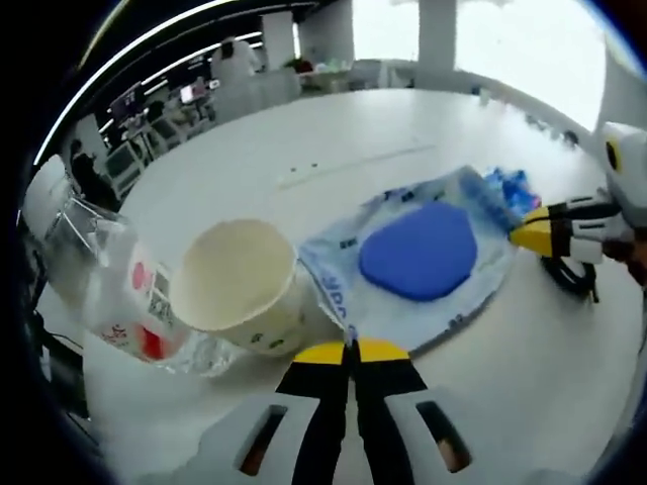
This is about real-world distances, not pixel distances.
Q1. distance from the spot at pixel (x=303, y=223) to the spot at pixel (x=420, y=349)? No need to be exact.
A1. 16 centimeters

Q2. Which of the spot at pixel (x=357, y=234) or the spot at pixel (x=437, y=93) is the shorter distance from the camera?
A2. the spot at pixel (x=357, y=234)

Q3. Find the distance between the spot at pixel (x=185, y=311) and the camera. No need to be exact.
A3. 8 centimeters

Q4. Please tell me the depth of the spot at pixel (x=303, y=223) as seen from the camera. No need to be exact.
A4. 22 centimeters

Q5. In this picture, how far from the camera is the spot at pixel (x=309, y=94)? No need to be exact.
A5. 327 centimeters

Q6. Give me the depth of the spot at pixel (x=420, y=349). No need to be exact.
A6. 13 centimeters

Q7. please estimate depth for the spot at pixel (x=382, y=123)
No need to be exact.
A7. 42 centimeters

